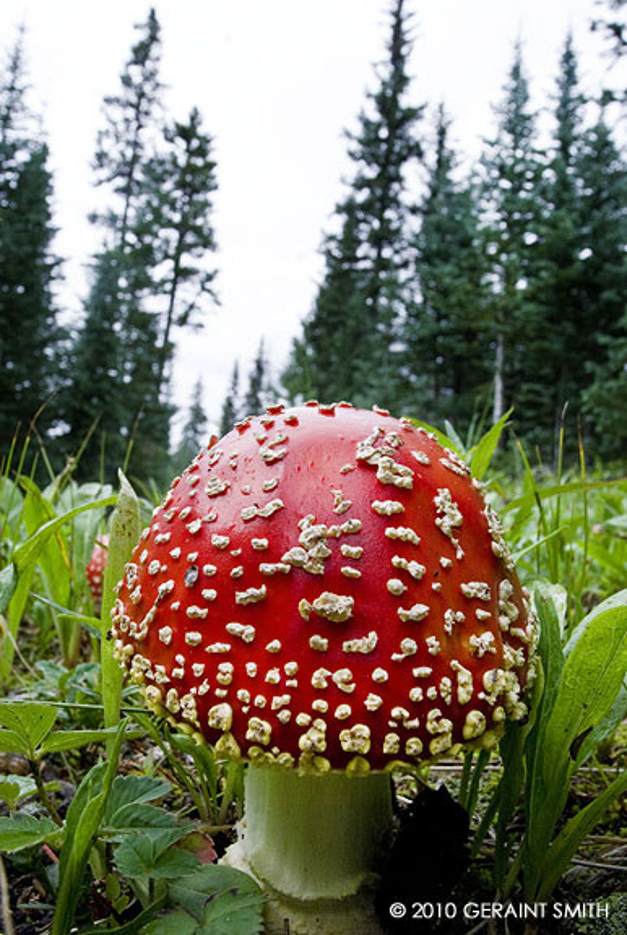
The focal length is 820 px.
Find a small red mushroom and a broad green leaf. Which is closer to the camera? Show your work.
Small red mushroom: at (98, 570), depth ~ 55.8 cm
Broad green leaf: at (83, 835), depth ~ 21.3 cm
Depths: 21.3 < 55.8
Closer: broad green leaf
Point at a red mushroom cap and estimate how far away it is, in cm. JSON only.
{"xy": [328, 594], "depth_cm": 22.5}
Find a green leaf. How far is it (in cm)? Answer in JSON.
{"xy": [111, 578], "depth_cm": 27.6}
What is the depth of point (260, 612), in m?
0.230
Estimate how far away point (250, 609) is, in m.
0.231
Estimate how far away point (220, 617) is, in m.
0.233
